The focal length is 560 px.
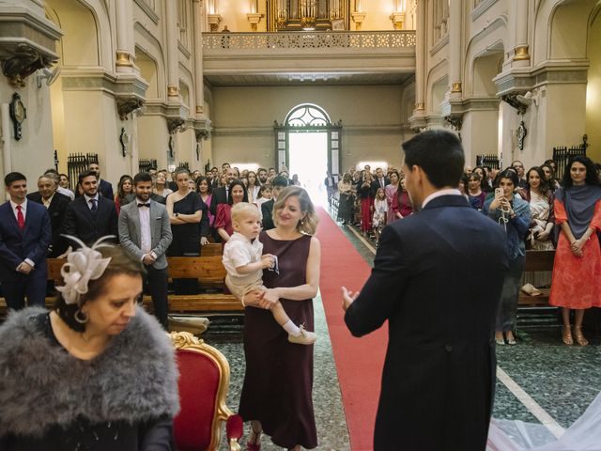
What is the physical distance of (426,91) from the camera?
20.1 m

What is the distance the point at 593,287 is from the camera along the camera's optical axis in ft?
16.6

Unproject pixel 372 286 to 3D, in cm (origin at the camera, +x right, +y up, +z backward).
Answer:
(24, -20, -183)

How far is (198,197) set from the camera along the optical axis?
6.30 m

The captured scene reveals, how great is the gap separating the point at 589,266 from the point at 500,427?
2432mm

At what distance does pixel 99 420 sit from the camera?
150cm

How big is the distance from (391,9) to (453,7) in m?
9.33

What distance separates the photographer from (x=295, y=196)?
9.59ft

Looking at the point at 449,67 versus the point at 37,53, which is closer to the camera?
the point at 37,53

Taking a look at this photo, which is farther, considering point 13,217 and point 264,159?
point 264,159

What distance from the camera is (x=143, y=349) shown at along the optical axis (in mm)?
1583

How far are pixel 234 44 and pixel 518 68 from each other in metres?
12.8

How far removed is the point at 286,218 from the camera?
293 cm

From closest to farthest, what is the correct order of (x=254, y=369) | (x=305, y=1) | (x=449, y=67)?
1. (x=254, y=369)
2. (x=449, y=67)
3. (x=305, y=1)

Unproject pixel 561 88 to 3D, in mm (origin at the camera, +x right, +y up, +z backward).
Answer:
(4931, 2585, -10508)

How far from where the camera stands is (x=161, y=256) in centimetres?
514

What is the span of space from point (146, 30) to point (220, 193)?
8.35 meters

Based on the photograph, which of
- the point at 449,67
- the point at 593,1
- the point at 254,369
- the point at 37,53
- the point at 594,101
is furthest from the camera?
the point at 449,67

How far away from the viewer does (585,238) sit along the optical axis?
501 cm

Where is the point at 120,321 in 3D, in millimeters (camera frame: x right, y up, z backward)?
(-491, -263, -1518)

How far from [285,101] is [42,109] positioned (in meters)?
18.4

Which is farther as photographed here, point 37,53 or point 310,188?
point 310,188

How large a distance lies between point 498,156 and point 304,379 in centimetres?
1322
